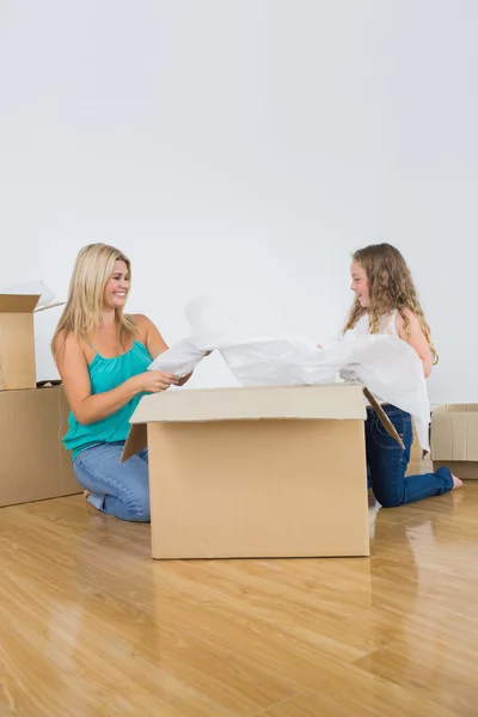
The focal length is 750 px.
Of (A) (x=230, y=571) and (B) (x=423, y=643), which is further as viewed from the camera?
(A) (x=230, y=571)

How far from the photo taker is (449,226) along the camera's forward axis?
11.5ft

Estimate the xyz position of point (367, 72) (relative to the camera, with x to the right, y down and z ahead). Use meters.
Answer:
(0.62, -1.38, 3.61)

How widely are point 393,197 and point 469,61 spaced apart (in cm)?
68

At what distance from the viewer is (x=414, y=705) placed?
0.86m

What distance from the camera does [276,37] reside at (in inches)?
144

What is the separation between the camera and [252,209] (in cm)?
368

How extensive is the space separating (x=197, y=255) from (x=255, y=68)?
38.7 inches

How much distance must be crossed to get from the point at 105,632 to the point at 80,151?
2376mm

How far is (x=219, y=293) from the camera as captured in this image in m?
3.59

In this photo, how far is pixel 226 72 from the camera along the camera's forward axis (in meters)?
3.58

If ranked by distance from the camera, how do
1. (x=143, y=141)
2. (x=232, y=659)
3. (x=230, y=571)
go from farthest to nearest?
(x=143, y=141) → (x=230, y=571) → (x=232, y=659)

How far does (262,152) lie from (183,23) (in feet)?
2.26

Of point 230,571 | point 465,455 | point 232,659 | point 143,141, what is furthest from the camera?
point 143,141

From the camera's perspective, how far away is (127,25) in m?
3.26

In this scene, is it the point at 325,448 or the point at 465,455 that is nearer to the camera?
the point at 325,448

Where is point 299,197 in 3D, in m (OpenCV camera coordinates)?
(0.30, -0.80, 3.73)

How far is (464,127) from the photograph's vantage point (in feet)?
11.3

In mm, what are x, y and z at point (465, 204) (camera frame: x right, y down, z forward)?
(1046, -709, 3453)

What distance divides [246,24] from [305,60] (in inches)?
13.0

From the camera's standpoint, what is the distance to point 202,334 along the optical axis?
5.11ft

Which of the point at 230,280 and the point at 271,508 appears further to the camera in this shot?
the point at 230,280

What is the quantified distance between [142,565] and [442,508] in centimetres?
78
